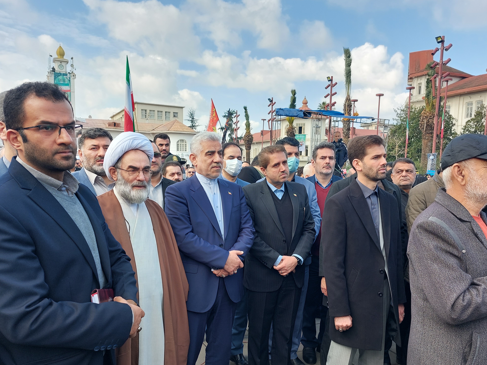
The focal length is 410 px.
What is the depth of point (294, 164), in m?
2.88
